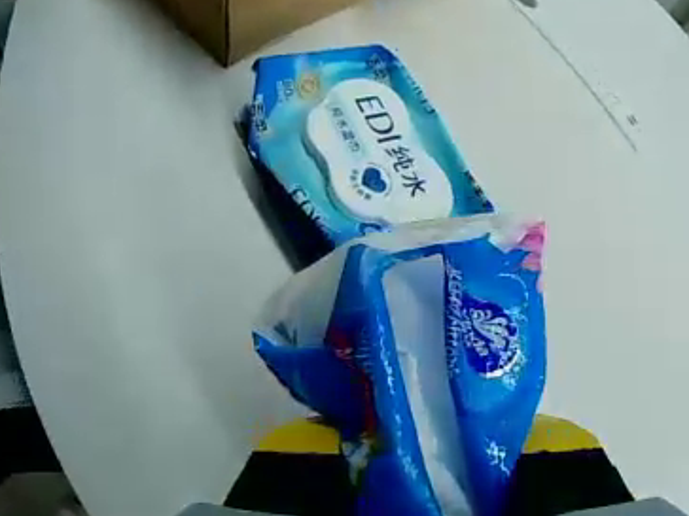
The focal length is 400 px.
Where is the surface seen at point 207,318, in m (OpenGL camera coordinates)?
(-0.079, -0.034, -0.217)

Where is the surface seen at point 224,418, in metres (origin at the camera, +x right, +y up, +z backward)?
(-0.069, -0.087, -0.200)

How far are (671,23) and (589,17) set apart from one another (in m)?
0.426

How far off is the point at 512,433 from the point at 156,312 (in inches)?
7.88

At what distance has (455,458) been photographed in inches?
2.81

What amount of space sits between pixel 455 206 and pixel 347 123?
0.082 meters

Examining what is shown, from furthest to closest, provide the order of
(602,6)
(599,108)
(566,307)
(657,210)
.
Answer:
1. (602,6)
2. (599,108)
3. (657,210)
4. (566,307)

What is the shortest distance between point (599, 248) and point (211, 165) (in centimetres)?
30.4

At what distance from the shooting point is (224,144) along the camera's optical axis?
25.4 cm

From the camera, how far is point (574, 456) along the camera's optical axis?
7.0 cm

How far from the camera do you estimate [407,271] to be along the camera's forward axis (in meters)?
0.086

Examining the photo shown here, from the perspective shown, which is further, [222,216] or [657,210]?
[657,210]

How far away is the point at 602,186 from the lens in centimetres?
30.8

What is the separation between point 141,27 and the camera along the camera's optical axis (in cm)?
27.8

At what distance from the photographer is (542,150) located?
12.04 inches

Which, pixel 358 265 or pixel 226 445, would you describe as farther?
pixel 226 445

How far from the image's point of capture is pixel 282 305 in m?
0.115

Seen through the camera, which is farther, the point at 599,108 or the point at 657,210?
the point at 599,108

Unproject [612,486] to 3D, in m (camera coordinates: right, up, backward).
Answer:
(0.050, -0.048, -0.057)

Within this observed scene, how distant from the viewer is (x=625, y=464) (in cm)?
22.2

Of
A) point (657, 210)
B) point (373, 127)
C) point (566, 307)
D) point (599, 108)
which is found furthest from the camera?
point (599, 108)

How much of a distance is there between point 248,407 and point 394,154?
16.7 cm

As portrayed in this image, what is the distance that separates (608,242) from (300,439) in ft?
1.022
